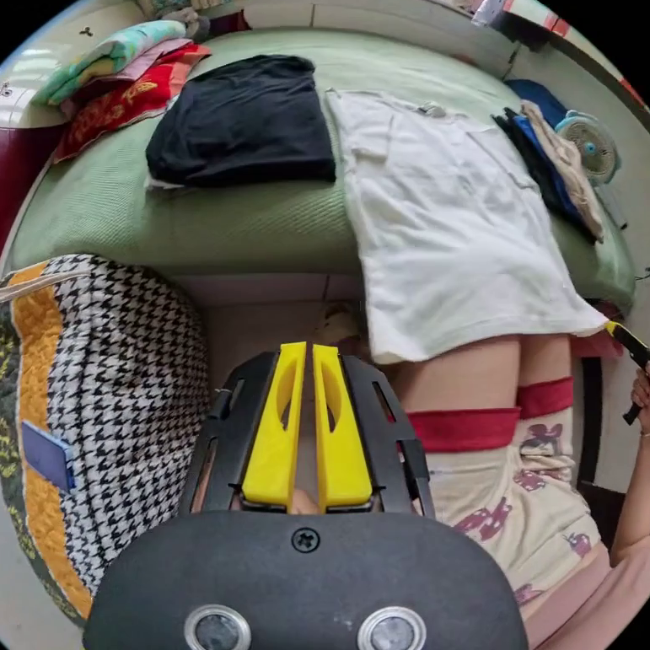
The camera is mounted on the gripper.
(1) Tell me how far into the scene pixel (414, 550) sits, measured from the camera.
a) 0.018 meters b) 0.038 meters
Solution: b)
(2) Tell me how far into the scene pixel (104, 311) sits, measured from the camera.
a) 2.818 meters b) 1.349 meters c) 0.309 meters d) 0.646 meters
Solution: c)
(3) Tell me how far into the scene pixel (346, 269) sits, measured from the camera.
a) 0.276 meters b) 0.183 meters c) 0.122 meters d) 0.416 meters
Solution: d)
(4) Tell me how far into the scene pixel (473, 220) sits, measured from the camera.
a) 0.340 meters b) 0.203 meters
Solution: a)
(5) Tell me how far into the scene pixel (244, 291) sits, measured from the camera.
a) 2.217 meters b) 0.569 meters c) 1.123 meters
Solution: b)
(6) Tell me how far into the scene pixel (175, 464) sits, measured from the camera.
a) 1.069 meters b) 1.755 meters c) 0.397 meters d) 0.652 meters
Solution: c)
